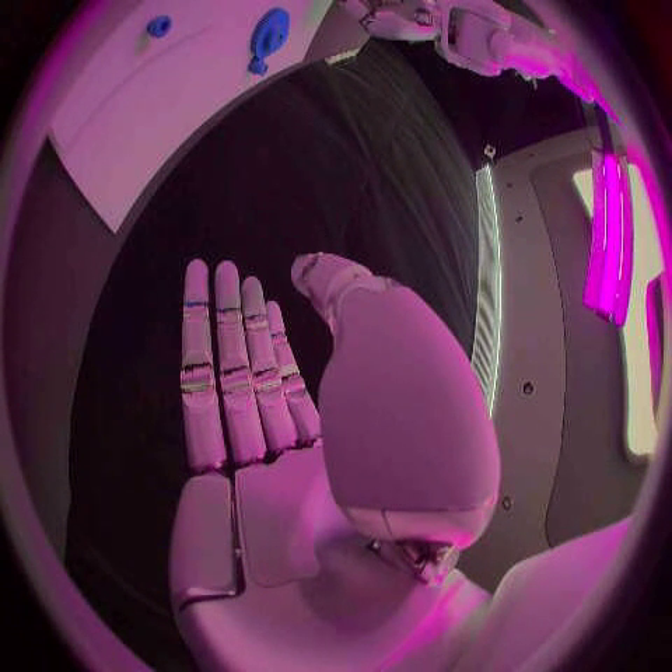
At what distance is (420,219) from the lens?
1.009 m

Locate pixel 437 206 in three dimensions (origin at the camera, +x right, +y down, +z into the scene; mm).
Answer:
(764, -753, 1119)

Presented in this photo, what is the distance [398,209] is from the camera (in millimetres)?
902

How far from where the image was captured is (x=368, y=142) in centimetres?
78.2

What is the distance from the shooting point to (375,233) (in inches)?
32.48

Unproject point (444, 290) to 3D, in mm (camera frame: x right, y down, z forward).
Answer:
(785, -256, 1168)

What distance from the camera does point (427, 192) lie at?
1054 mm

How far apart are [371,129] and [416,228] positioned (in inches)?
20.97

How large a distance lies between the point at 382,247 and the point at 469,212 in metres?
1.473

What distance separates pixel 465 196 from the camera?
142.3cm

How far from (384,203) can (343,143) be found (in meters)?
0.313

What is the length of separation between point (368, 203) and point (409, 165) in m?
0.511

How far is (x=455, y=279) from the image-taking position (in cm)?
126.0

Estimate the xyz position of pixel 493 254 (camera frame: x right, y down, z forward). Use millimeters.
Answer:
(1748, -713, 1523)

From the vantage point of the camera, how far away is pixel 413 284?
3.190 ft

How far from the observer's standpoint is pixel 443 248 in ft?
3.790
